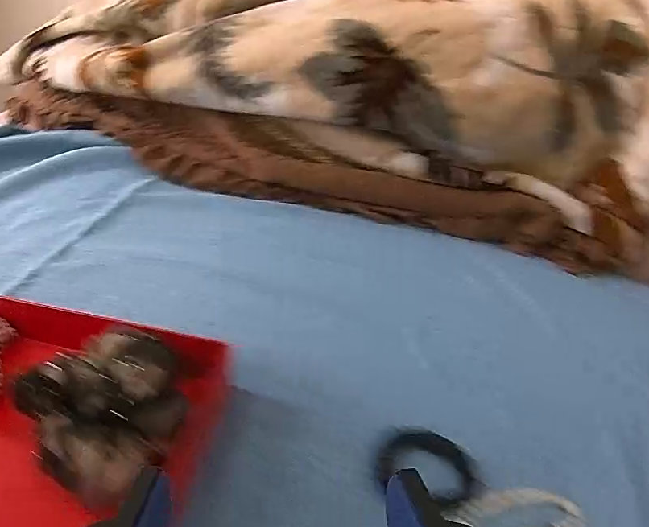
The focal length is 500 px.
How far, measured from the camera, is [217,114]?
0.500 meters

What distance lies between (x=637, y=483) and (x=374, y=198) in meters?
0.337

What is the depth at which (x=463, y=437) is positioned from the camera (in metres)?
0.269

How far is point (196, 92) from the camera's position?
463mm

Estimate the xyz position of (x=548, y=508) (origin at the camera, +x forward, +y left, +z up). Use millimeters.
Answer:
(229, -128, -129)

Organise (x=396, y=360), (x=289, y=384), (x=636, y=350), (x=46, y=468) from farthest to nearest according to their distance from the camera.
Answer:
(x=636, y=350)
(x=396, y=360)
(x=289, y=384)
(x=46, y=468)

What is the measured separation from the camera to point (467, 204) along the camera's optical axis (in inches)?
18.08

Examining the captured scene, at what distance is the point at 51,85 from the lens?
1.950 feet

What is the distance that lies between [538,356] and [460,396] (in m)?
0.081

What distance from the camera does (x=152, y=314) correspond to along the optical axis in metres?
0.335

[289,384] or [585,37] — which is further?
[585,37]

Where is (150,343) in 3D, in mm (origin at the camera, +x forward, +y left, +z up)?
(247, 92, -40)

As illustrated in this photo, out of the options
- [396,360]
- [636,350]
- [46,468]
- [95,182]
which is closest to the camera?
[46,468]

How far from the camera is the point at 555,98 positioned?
389 mm

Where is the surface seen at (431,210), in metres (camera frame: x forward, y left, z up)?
(0.470, -0.103, 0.053)

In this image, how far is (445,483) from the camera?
24.2 centimetres

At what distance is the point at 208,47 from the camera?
1.516ft

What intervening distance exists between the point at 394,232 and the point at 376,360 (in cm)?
18.0

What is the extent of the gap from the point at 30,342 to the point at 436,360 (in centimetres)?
27.7

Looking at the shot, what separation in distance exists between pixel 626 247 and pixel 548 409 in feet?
0.811

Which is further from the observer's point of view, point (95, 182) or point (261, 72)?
point (95, 182)

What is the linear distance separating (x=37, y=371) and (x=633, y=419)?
37.4 cm

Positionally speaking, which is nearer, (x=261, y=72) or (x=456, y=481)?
(x=456, y=481)
